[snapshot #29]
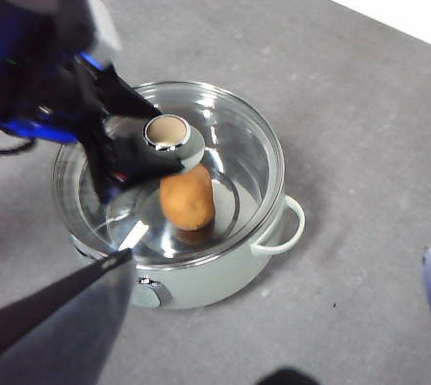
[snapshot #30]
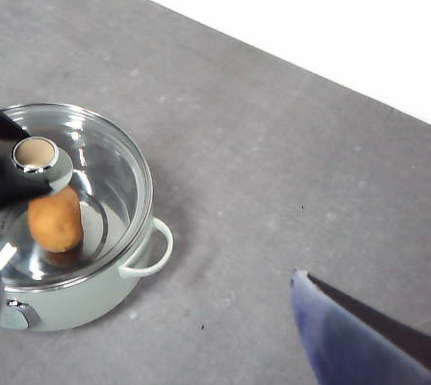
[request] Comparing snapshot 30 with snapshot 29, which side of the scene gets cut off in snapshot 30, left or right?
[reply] Left
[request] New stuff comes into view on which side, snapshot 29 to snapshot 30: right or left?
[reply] Right
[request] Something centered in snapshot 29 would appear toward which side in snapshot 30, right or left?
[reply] Left
